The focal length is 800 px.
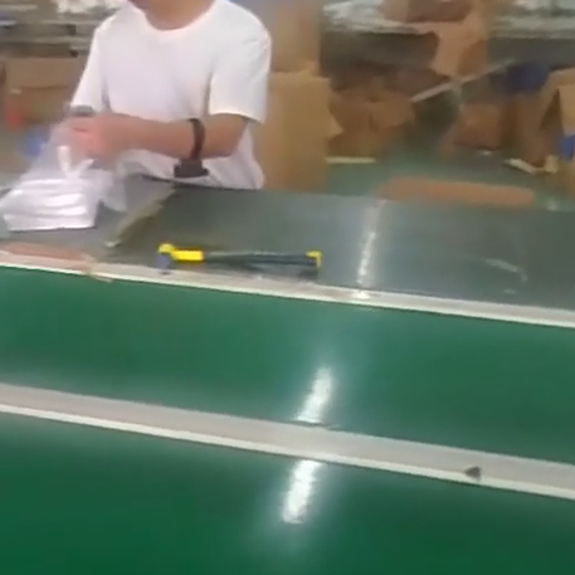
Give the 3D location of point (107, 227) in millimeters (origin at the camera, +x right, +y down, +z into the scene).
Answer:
(-303, -102, 1325)

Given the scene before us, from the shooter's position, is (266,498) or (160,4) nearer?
(266,498)

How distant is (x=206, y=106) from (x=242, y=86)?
85 millimetres

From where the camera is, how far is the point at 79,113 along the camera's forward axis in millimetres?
1465

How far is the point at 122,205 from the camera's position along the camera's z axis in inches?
55.29

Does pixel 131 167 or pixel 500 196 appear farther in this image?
pixel 500 196

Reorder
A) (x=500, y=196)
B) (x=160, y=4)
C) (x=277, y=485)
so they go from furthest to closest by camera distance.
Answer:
(x=500, y=196)
(x=160, y=4)
(x=277, y=485)

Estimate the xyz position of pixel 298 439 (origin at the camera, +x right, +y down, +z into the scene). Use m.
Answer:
(0.013, 0.173, 0.916)

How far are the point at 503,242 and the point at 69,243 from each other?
0.742 meters

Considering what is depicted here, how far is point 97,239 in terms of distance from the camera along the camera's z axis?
1.265 m

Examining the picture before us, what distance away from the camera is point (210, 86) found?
1650mm

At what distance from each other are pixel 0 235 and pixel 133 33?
0.613 meters

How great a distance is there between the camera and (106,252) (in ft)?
3.978

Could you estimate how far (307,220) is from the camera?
1569 mm

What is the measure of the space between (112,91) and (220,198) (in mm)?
387

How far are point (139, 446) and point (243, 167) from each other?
906mm

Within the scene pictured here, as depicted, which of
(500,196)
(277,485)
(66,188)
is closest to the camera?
(277,485)

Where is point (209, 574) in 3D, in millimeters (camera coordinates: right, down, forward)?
(-88, 322, 903)

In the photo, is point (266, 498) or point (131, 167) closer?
point (266, 498)

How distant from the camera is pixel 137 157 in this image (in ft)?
5.784

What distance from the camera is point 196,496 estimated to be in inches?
36.02

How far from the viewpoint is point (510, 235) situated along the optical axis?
1.404 m

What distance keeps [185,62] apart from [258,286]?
0.723 m
